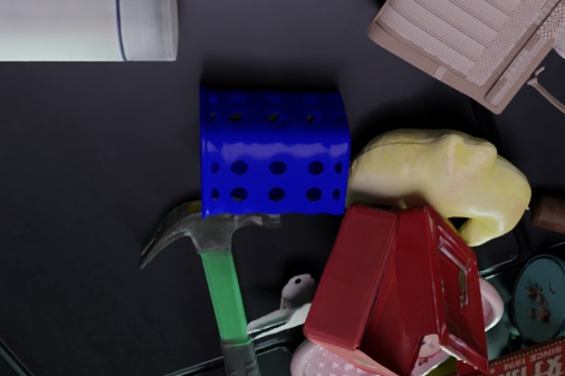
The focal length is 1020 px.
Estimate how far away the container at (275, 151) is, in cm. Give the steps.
Opposite edges: (200, 151), (350, 151)
Real size ≈ 12.0 cm
Size in the image = 350 - 200 = 150 px
Depth = focal length × real size / size in the image = 1020 × 12.0 / 150 = 81.6 cm
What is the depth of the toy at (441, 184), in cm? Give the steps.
Opposite edges: (358, 153), (525, 212)
Real size ≈ 15.2 cm
Size in the image = √((525 - 358)² + (212 - 153)²) = 177 px
Depth = focal length × real size / size in the image = 1020 × 15.2 / 177 = 87.6 cm
